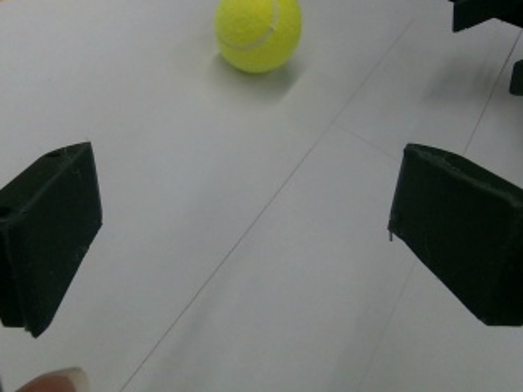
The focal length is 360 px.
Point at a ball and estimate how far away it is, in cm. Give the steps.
Position in the image: (259, 28)
Edges: (215, 34), (300, 34)
Apparent size = 300 - 215 = 85 px
Real size: about 6.1 cm
Distance = focal length * real size / apparent size = 360 * 6.1 / 85 = 25.8 cm
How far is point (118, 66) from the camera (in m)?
0.285
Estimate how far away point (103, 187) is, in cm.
22.3
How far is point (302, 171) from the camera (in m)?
0.246
